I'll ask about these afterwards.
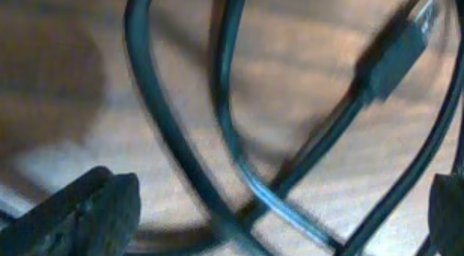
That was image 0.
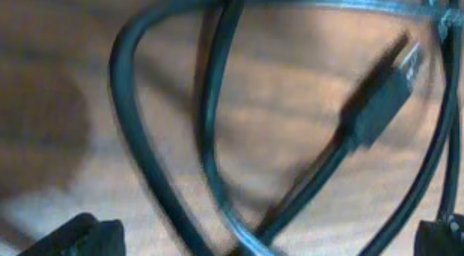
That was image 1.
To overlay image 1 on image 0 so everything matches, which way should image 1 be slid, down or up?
Up
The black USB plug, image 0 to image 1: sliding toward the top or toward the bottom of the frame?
Toward the bottom
